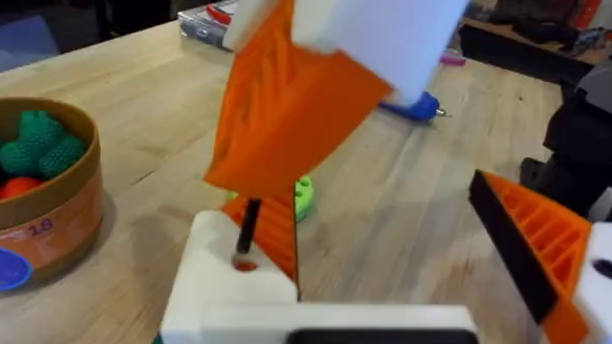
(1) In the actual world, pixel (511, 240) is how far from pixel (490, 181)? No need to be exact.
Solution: Best guess: 1 in.
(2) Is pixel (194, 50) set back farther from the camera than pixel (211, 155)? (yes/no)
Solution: yes
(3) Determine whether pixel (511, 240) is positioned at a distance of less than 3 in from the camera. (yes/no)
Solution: no
